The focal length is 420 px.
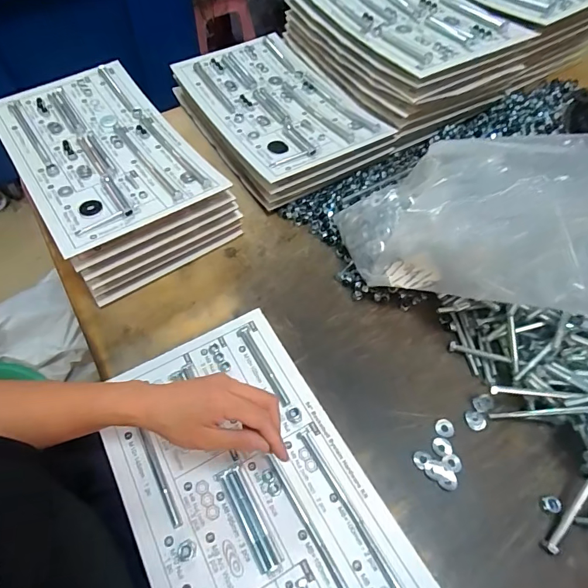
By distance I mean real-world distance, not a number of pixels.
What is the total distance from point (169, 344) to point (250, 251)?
0.191m

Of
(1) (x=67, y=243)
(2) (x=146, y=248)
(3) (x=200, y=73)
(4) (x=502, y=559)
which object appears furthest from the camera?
(3) (x=200, y=73)

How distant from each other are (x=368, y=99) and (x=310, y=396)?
0.535 m

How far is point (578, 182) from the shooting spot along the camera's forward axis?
0.457 meters

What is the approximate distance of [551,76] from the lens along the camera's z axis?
91.8 centimetres

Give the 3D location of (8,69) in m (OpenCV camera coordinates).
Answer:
(-0.971, -0.763, 1.315)

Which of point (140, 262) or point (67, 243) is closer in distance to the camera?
point (67, 243)

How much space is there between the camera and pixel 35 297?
44.04 inches

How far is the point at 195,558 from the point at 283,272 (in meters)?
0.364

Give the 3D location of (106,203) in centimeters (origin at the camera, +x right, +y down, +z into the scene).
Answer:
(-25.6, -12.4, 54.6)

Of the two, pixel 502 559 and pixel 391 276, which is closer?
pixel 502 559

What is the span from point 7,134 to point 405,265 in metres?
0.650

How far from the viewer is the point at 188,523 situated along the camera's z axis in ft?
1.432

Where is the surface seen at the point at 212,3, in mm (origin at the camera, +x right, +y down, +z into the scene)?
(-346, -1226, 1707)

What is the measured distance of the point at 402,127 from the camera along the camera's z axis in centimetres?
70.5

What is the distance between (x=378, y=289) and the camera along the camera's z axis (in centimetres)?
59.9

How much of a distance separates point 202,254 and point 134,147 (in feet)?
0.658

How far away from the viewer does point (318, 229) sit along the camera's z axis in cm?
66.4

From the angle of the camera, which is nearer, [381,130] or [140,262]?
[140,262]

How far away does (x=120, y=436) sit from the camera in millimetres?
473

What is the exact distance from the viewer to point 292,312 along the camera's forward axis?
0.587 meters

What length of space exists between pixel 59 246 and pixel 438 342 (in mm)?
497

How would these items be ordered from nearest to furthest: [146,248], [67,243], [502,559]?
[502,559] → [67,243] → [146,248]
